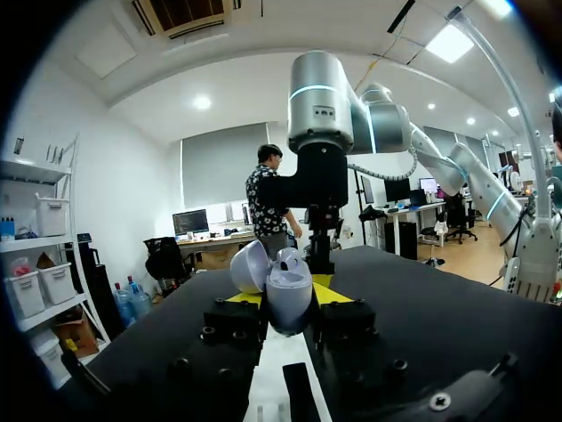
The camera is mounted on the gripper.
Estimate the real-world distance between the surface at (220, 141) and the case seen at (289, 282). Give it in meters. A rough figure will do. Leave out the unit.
3.19
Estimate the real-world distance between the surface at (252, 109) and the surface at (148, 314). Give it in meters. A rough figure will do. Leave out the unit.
2.73
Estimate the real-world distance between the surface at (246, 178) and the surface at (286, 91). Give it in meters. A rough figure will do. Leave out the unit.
1.44
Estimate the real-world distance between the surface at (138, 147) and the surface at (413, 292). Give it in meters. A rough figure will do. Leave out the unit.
3.08
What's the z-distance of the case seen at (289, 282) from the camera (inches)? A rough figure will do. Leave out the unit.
4
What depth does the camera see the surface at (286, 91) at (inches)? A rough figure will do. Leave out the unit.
81
